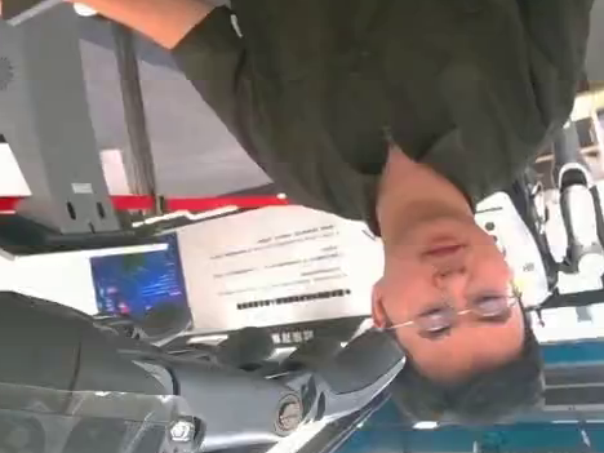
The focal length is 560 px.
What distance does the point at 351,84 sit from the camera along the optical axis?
0.711 meters

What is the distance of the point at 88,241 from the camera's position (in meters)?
1.420

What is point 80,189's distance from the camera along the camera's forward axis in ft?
4.821

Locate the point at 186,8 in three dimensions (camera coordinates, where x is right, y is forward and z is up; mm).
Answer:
(-162, 759, 305)

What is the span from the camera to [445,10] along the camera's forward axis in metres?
0.656

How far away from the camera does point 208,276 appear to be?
8.489m

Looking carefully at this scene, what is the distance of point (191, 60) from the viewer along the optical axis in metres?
0.795

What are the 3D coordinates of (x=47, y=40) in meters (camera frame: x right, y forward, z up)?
(-0.713, 1.490, 0.520)

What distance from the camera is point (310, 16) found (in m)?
0.718

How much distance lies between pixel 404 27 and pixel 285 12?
0.164 m

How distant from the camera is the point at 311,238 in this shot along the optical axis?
25.145ft

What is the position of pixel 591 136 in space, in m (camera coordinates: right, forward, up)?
(1.258, 2.516, 0.397)

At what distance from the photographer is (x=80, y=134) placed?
152.1 centimetres
